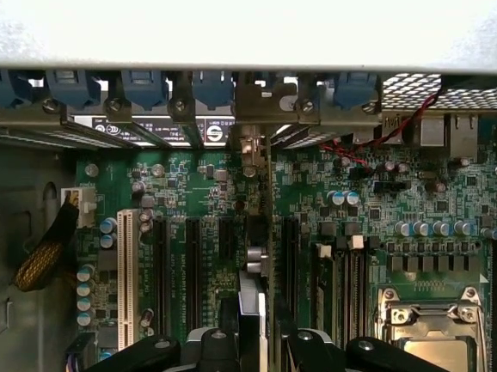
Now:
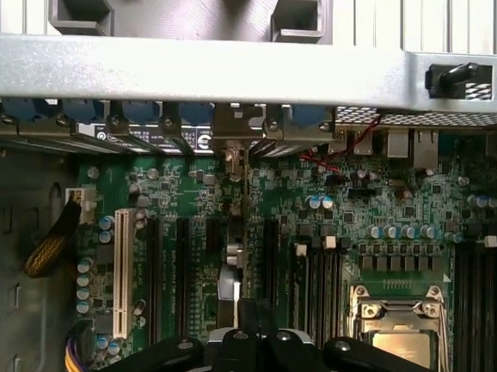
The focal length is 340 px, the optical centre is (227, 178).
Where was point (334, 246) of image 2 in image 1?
[361, 246]
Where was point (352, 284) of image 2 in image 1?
[381, 287]
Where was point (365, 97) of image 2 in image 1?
[450, 59]
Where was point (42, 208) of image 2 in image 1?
[35, 211]
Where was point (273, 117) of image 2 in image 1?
[307, 97]
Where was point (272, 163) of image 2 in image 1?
[289, 156]
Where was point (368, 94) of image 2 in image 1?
[455, 54]
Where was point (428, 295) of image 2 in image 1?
[464, 297]
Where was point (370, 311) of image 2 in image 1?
[400, 316]
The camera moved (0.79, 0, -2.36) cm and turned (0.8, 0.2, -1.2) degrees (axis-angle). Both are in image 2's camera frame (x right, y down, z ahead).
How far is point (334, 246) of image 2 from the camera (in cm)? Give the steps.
Match in image 1: (361, 246)
Lens distortion: small
Without the rotation = (361, 246) rotated by (-0.8, -0.2, 1.2) degrees = (359, 254)
Shift in x = 359 − 334 = 25 px
Pixels from centre = 359 − 227 = 132 px
Depth = (focal length × move right − pixels from centre × move ahead) / shift = (340 × 0.79 − 132 × (-2.36)) / 25 = (268.6 − (-311.52)) / 25 = 580.12 / 25 = 23.2 cm
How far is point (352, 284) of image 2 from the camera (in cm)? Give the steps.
Match in image 1: (381, 287)
Lens distortion: small
Without the rotation = (381, 287) rotated by (-0.8, -0.2, 1.2) degrees = (378, 295)
Shift in x = 378 − 352 = 26 px
Pixels from centre = 378 − 227 = 151 px
Depth = (focal length × move right − pixels from centre × move ahead) / shift = (340 × 0.79 − 151 × (-2.36)) / 26 = (268.6 − (-356.36)) / 26 = 624.96 / 26 = 24.0 cm
